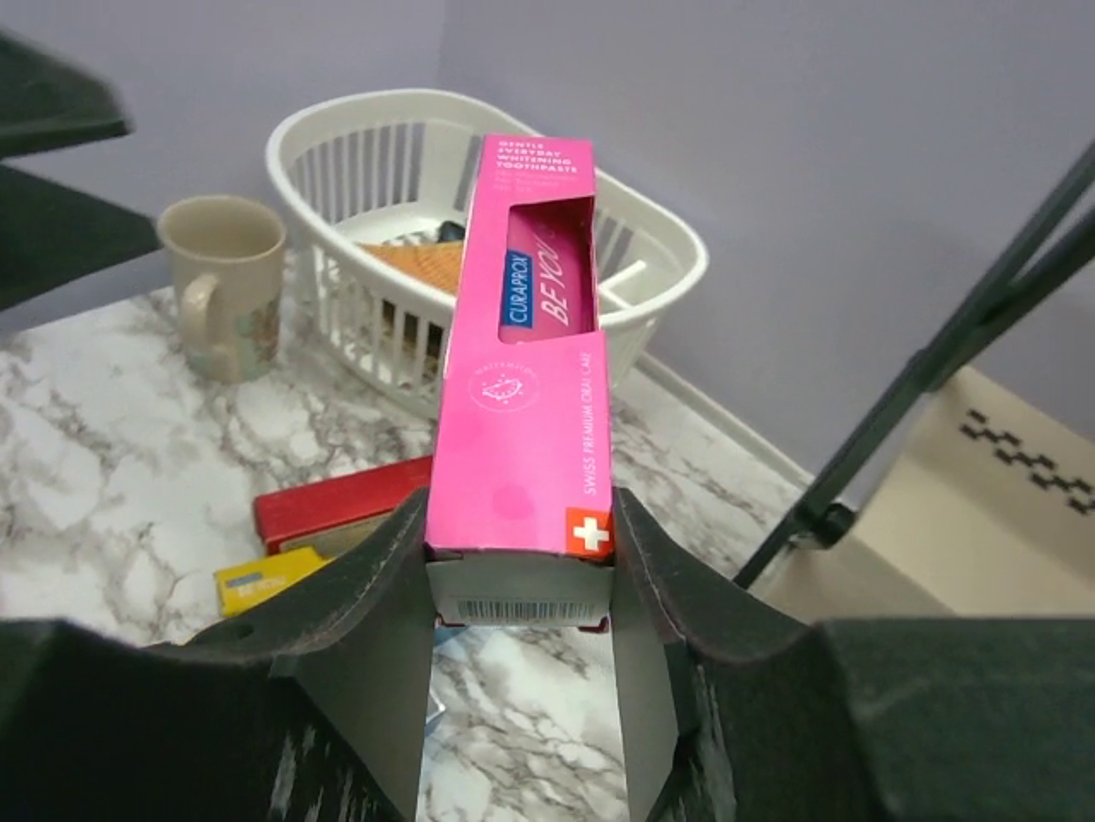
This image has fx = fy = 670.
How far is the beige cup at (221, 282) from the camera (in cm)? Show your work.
Physical span ~ 15.7 cm
Opposite edges: (221, 196), (221, 381)
Span in pixels = 381 - 196 = 185 px
Depth = focal length * physical span / span in pixels = 670 * 15.7 / 185 = 56.9 cm
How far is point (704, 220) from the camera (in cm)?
69.0
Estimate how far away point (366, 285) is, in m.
0.534
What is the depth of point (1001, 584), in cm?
33.8
